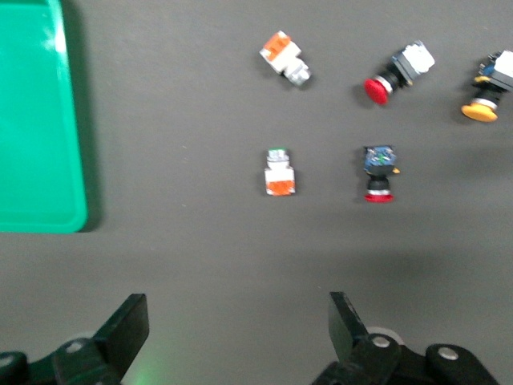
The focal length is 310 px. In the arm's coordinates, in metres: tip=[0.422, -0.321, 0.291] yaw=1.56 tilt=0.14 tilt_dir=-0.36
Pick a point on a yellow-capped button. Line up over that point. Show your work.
Yellow-capped button: at (482, 112)
Where the gripper would land: (261, 194)
Offset right in the image ≈ 0.283 m
Offset up in the image ≈ 0.109 m
Image right, in the arm's axes = (cos(yaw), sin(yaw)) = (cos(1.56), sin(1.56)) = (0.011, 1.000)
Image up, in the arm's axes = (-sin(yaw), cos(yaw)) = (-1.000, 0.011)
Move = offset right × image right + offset up × image up = 0.283 × (0.011, 1.000) + 0.109 × (-1.000, 0.011) = (-0.106, 0.284) m
New position = tip + move = (0.422, -0.321) + (-0.106, 0.284) = (0.316, -0.037) m
Distance to move = √((-0.106)² + 0.284²) = 0.303 m
Lined up before the move (within 0.02 m)? 0.303 ≥ 0.02, so no
